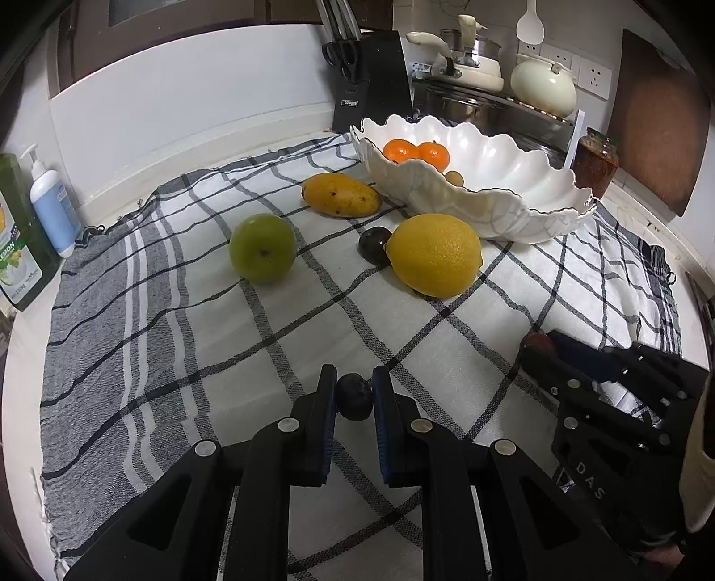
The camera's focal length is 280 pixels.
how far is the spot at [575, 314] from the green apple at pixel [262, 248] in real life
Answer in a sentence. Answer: distance from the green apple at pixel [262, 248] to the spot at [575, 314] is roughly 25.0 cm
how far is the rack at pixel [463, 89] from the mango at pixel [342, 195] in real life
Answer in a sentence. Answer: distance from the mango at pixel [342, 195] to the rack at pixel [463, 89] is roughly 47.5 cm
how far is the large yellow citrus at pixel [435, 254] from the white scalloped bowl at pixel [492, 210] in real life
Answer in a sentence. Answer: distance from the white scalloped bowl at pixel [492, 210] to the large yellow citrus at pixel [435, 254] is roughly 6.7 cm
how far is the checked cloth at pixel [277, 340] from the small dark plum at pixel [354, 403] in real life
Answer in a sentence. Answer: distance from the small dark plum at pixel [354, 403] to the checked cloth at pixel [277, 340] is roughly 7.2 cm
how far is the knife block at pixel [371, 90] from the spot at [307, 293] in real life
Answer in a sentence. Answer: distance from the spot at [307, 293] to the knife block at pixel [371, 90] is roughly 42.7 cm
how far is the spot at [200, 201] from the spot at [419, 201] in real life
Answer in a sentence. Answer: distance from the spot at [419, 201] to the spot at [200, 201] is roughly 26.0 cm
